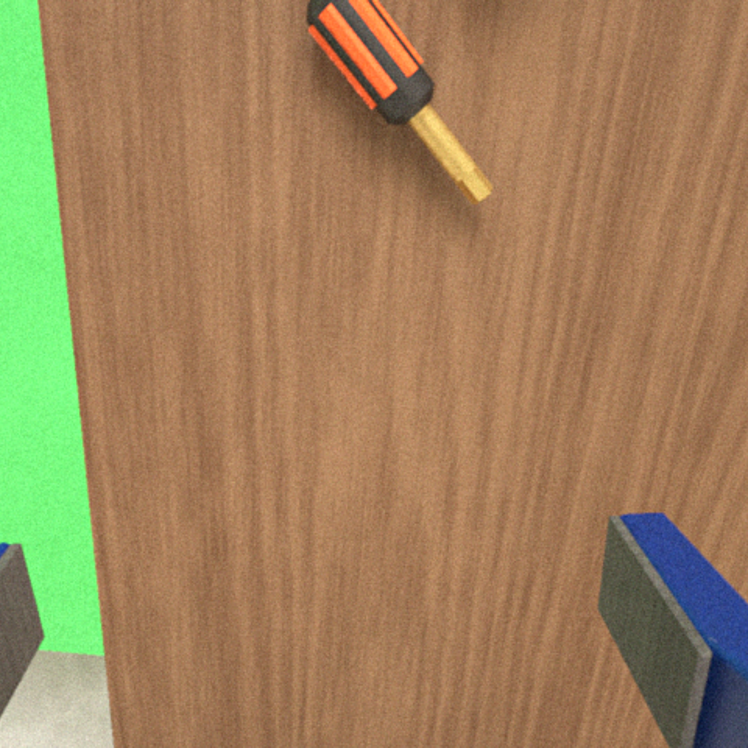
Along the gripper's pointing direction, would the spot at pixel (165, 109) lie beyond a 20 cm advance? Answer yes or no.
=> no
Current distance from fingertips to the screwdriver near (391, 80)?
=> 15.6 cm
lateral/vertical alignment correction for the spot at pixel (165, 109)
=> left: 5.2 cm, then up: 6.4 cm
What lateral correction lines the TCP up with the spot at pixel (483, 454)?
=> right: 6.1 cm
does the gripper need to shift right to line up with the spot at pixel (212, 433)
Answer yes or no.
=> no
